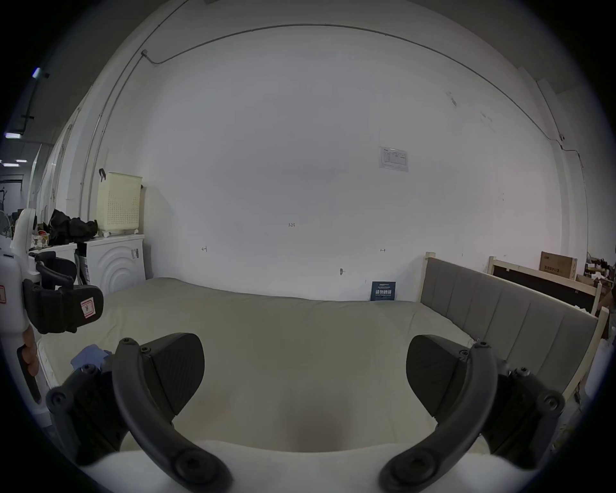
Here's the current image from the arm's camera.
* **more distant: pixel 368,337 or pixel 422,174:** pixel 422,174
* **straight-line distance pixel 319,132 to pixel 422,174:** 31.0 in
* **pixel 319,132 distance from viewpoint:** 42.2 in
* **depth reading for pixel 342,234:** 45.0 in
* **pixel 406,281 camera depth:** 45.6 in
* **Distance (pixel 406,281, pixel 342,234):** 22.5 in
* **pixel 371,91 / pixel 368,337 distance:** 64.2 in
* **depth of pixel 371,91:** 40.0 in
